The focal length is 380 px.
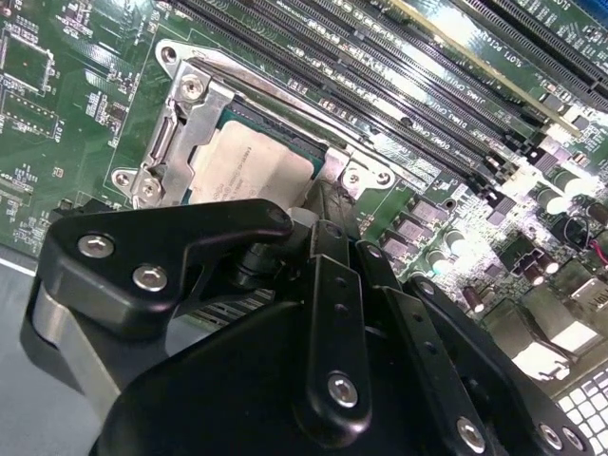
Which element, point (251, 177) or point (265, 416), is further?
point (251, 177)

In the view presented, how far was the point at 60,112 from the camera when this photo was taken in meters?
0.148

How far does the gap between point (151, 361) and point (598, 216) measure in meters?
0.181

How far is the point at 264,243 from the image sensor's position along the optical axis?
0.106 metres

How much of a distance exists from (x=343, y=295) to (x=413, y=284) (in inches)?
1.58

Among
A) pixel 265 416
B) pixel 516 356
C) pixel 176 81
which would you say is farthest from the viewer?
pixel 516 356

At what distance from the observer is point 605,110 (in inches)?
5.39

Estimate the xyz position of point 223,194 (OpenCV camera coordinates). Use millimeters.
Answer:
(-32, -13, 155)

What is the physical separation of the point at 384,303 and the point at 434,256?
0.084 meters

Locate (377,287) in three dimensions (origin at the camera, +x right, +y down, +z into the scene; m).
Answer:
(0.021, 0.017, 0.105)

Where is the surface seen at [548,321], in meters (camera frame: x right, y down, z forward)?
(0.112, 0.044, 0.170)

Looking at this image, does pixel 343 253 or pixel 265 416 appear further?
pixel 343 253

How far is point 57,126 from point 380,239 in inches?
5.68

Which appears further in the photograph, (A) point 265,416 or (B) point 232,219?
(B) point 232,219

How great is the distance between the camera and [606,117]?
0.474 ft

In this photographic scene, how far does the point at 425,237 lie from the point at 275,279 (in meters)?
0.089

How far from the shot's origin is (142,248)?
7.5 centimetres

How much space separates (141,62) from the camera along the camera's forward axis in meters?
0.138

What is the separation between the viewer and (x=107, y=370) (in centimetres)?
6.2

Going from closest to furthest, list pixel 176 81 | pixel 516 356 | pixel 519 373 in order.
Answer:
pixel 519 373, pixel 176 81, pixel 516 356

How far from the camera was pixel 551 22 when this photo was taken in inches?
5.07

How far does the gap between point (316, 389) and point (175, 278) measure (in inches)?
1.33

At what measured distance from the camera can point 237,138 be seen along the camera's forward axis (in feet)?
0.471
